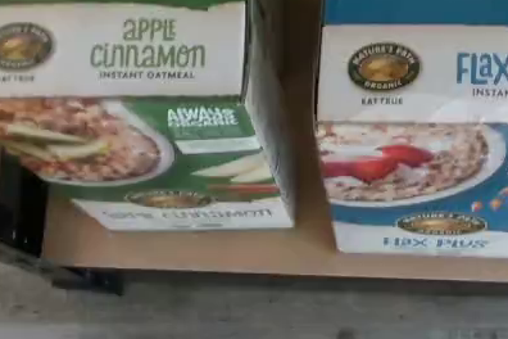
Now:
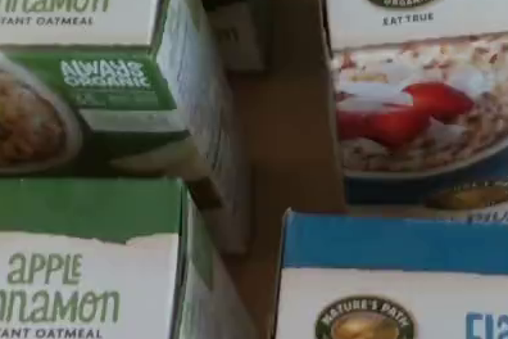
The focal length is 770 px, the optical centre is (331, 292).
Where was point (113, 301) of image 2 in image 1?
[200, 52]
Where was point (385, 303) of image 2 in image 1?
[398, 48]
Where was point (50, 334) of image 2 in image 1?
[157, 75]
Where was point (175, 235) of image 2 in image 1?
[242, 3]
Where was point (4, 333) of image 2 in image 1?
[124, 75]
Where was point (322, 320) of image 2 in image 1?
[353, 61]
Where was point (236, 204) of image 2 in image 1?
[274, 20]
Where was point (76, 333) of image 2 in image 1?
[175, 74]
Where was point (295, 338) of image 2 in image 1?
[334, 74]
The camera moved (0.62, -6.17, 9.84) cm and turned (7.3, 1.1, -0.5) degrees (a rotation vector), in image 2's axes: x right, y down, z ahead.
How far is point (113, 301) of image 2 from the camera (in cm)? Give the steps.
In image 1: (200, 52)
Lens distortion: small
Without the rotation = (200, 52) rotated by (-7.3, -1.1, 0.5) degrees = (191, 154)
Disparity in y = 154 - 301 = -147 px
Pixels from centre = 154 - 292 = -138 px
Depth = (focal length * move down - pixels from centre * move ahead) / disparity = (770 * (-6.17) - (-138) * 9.84) / (-147) = (-4750.9 - (-1357.92)) / (-147) = -3392.98 / (-147) = 23.1 cm
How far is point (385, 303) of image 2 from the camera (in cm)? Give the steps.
In image 1: (398, 48)
Lens distortion: small
Without the rotation = (398, 48) rotated by (-7.3, -1.1, 0.5) degrees = (383, 153)
Disparity in y = 153 - 303 = -150 px
Pixels from centre = 153 - 292 = -139 px
Depth = (focal length * move down - pixels from centre * move ahead) / disparity = (770 * (-6.17) - (-139) * 9.84) / (-150) = (-4750.9 - (-1367.76)) / (-150) = -3383.14 / (-150) = 22.6 cm
